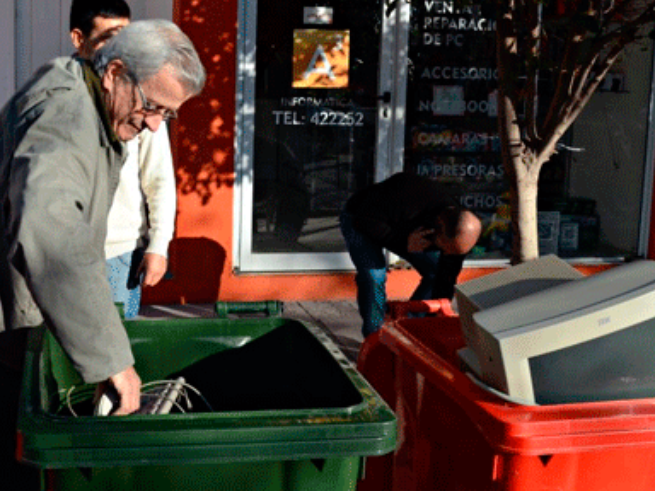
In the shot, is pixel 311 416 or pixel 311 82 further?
pixel 311 82

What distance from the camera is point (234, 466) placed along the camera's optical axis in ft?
8.20

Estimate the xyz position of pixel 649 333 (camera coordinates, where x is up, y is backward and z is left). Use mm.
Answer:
(-204, -2839, -744)

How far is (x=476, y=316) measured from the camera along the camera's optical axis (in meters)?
2.83

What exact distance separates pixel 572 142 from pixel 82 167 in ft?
20.7

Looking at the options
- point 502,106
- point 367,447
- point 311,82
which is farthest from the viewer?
point 311,82

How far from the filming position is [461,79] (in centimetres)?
801

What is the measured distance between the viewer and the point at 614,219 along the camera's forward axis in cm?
863

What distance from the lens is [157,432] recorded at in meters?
2.41

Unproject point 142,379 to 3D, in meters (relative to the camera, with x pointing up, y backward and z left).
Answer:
(-0.35, -3.18, 0.49)

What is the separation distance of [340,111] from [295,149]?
377 millimetres

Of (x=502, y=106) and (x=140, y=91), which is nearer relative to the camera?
(x=140, y=91)

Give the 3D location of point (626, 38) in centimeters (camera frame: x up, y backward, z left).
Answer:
(84, -498, -121)

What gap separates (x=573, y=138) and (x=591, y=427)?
20.1ft

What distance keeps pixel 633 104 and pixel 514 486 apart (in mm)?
6176

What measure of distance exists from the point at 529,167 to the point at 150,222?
1.73 metres

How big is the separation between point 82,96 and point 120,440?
2.85 ft

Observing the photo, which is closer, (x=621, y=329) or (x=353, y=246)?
(x=621, y=329)

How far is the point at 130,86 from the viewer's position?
9.43 ft

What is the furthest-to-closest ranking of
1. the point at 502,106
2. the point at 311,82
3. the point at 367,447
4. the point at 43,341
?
the point at 311,82 → the point at 502,106 → the point at 43,341 → the point at 367,447

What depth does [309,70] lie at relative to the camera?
7713 mm

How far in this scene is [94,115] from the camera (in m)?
2.84

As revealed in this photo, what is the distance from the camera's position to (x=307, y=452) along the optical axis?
8.10ft
